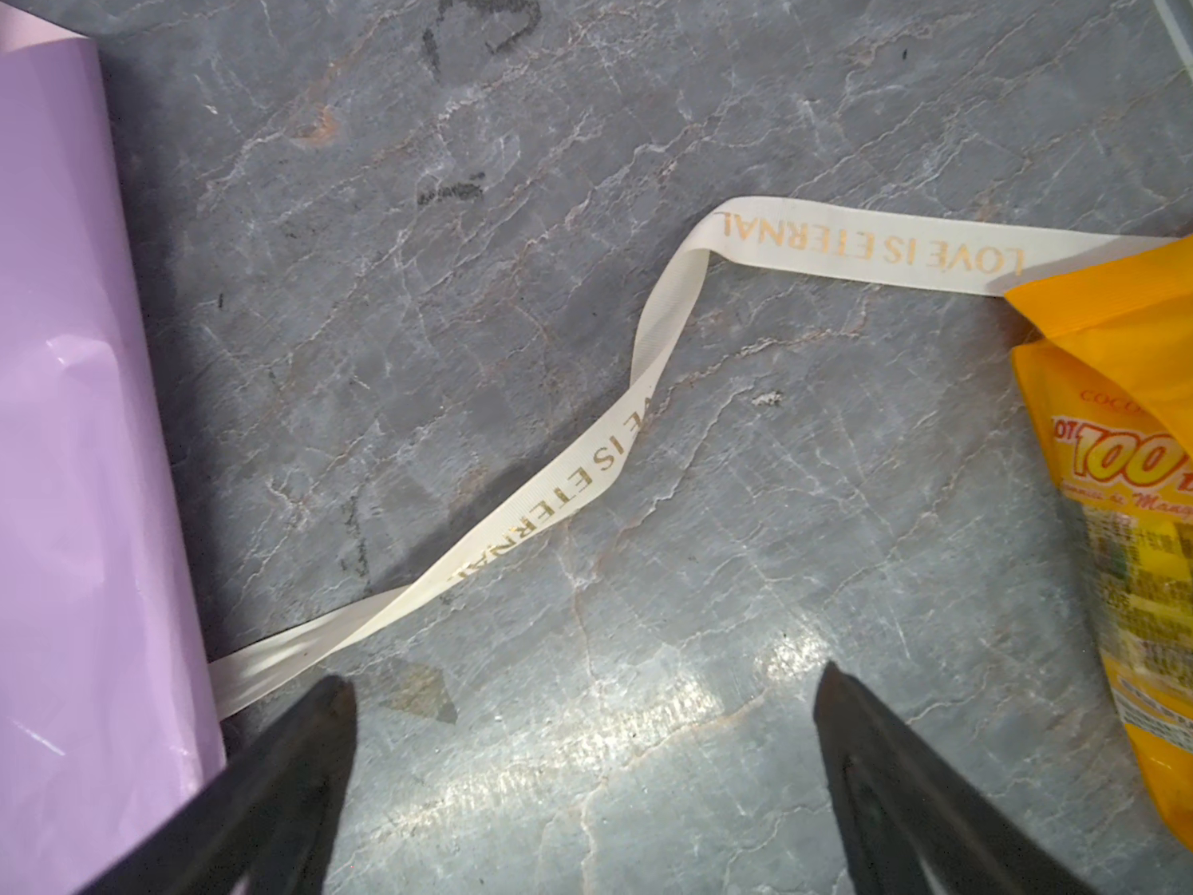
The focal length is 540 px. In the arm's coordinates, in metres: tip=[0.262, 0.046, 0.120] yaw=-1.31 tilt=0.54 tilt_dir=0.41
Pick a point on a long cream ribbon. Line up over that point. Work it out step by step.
Long cream ribbon: at (761, 231)
Spot straight below the gripper: (607, 563)
Error right in the image ≈ 0.057 m
Error up in the image ≈ 0.114 m
Image right, in the arm's axes = (cos(yaw), sin(yaw)) = (cos(-1.31), sin(-1.31)) = (0.258, -0.966)
Image up, in the arm's axes = (-sin(yaw), cos(yaw)) = (0.966, 0.258)
Move = error right · image right + error up · image up = 0.057 · (0.258, -0.966) + 0.114 · (0.966, 0.258) = (0.125, -0.026) m
Goal = tip + move = (0.262, 0.046) + (0.125, -0.026) = (0.387, 0.020) m
Distance to move = √(0.125² + (-0.026)²) = 0.128 m
Lined up before moving (within 0.02 m)? 0.128 ≥ 0.02, so no
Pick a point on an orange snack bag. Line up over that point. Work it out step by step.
Orange snack bag: at (1181, 378)
Spot straight below the gripper: (607, 563)
Error right in the image ≈ 0.162 m
Error up in the image ≈ 0.058 m
Image right, in the arm's axes = (cos(yaw), sin(yaw)) = (cos(-1.31), sin(-1.31)) = (0.258, -0.966)
Image up, in the arm's axes = (-sin(yaw), cos(yaw)) = (0.966, 0.258)
Move = error right · image right + error up · image up = 0.162 · (0.258, -0.966) + 0.058 · (0.966, 0.258) = (0.098, -0.142) m
Goal = tip + move = (0.262, 0.046) + (0.098, -0.142) = (0.360, -0.096) m
Distance to move = √(0.098² + (-0.142)²) = 0.173 m
Lined up before moving (within 0.02 m)? 0.173 ≥ 0.02, so no
